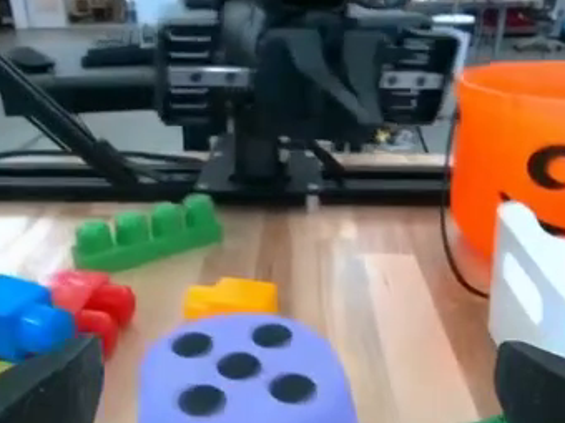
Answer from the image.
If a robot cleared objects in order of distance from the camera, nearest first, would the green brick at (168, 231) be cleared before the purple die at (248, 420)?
No.
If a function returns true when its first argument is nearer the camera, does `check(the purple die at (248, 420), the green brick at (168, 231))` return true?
Yes.
